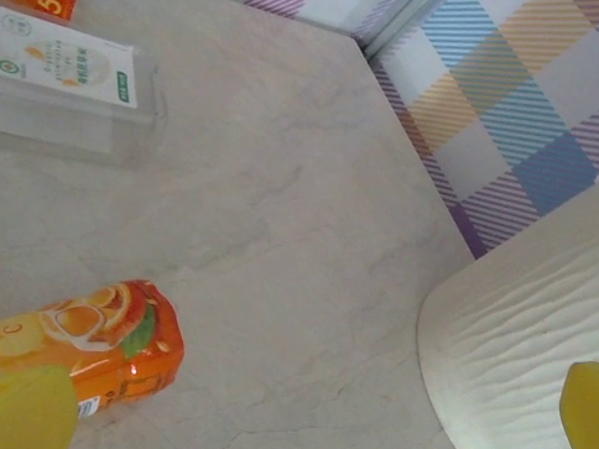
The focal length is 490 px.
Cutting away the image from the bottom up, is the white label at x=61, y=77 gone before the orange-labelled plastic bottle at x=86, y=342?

No.

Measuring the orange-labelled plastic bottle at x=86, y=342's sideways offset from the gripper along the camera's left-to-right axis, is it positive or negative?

Negative.

